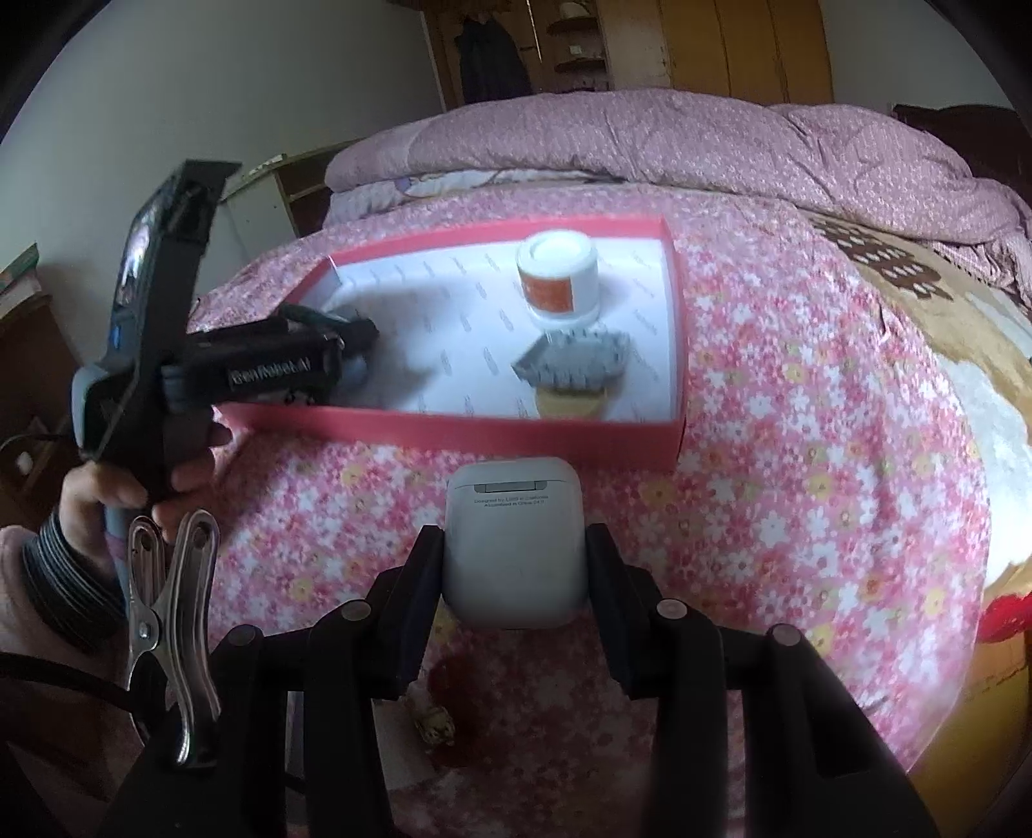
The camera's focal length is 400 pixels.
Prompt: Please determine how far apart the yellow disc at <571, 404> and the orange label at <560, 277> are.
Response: 61 mm

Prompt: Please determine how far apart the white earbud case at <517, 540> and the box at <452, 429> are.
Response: 65 mm

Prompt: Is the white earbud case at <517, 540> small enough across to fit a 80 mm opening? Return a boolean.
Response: true

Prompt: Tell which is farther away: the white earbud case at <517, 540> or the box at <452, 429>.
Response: the box

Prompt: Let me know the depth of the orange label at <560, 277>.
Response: 176 mm

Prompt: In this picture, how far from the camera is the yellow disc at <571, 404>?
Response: 168 mm

